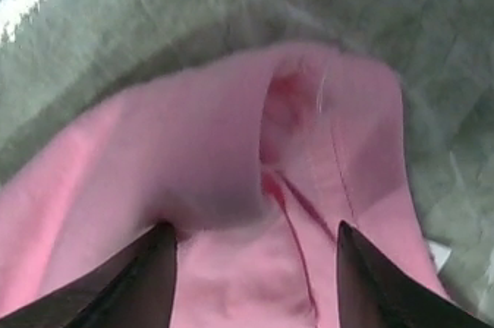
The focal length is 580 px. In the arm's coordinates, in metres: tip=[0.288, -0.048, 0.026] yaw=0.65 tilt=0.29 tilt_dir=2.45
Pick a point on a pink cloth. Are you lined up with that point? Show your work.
Pink cloth: at (270, 145)
Spot straight below the gripper: (257, 213)
Gap right in the image ≈ 0.003 m
Gap up in the image ≈ 0.018 m
Image right, in the arm's axes = (cos(yaw), sin(yaw)) = (cos(0.65), sin(0.65)) = (0.796, 0.605)
Image up, in the arm's axes = (-sin(yaw), cos(yaw)) = (-0.605, 0.796)
Move = gap right × image right + gap up × image up = 0.003 × (0.796, 0.605) + 0.018 × (-0.605, 0.796) = (-0.009, 0.016) m
Target = tip + move = (0.288, -0.048) + (-0.009, 0.016) = (0.279, -0.032) m
Length of the move = √((-0.009)² + 0.016²) = 0.018 m
Lined up (within 0.02 m)? 0.018 < 0.02, so yes
